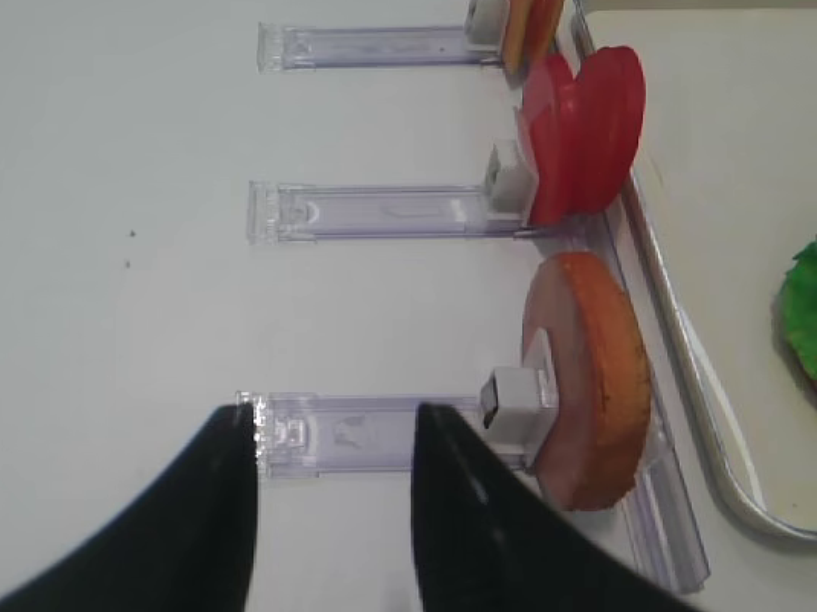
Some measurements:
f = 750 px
Q: what's the side-to-side gap from the fingers to the tray seen at (x=720, y=196)
(Unit: centimeters) Answer in a sentence.
A: The left/right gap between the gripper fingers and the tray seen at (x=720, y=196) measures 20.8cm to the right.
Q: What is the depth gap between the gripper fingertips and the tray seen at (x=720, y=196), along the approach direction only in centimeters? Answer in a sentence.
A: For the fingertips to be even with the tray seen at (x=720, y=196), the arm must advance 27.9cm.
